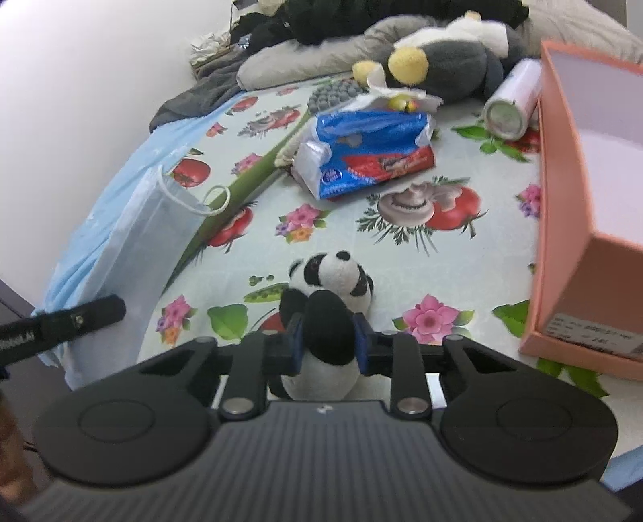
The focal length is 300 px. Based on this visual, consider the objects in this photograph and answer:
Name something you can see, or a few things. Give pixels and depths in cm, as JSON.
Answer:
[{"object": "open orange box", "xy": [563, 201], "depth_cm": 13.3}, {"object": "blue tissue pack", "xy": [370, 151], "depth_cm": 31.8}, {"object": "small panda plush", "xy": [334, 276], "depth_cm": 17.7}, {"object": "white spray can", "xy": [510, 104], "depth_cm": 26.5}]

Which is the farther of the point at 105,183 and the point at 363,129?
the point at 105,183

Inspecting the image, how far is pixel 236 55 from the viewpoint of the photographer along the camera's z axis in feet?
2.955

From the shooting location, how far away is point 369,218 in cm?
28.9

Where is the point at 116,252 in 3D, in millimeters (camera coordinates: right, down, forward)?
(-142, 2, 166)

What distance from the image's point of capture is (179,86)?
57.98 inches

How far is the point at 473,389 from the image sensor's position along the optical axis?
63 mm

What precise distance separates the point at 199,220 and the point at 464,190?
9.78 inches

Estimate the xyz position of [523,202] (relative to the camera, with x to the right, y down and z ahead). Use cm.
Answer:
(19.0, -4.6, 24.0)

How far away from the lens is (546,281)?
145 mm

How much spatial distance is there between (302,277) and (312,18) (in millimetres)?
693

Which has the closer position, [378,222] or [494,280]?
[494,280]

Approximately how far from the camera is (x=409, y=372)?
0.251 ft

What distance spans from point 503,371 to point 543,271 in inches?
5.08

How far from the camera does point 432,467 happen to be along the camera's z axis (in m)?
0.041

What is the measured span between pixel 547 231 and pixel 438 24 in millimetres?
535

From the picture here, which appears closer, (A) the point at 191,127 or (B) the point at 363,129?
(B) the point at 363,129

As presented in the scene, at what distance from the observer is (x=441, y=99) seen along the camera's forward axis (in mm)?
294
